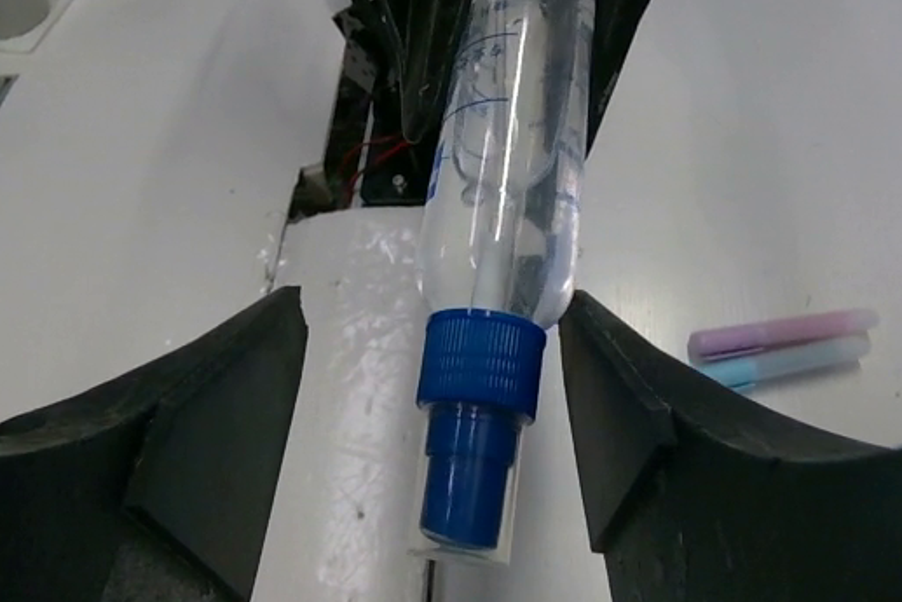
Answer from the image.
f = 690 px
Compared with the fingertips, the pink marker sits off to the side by 18.5cm to the right.
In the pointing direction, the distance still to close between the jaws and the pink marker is 14.3cm.
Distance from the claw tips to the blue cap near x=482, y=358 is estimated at 3.2cm.
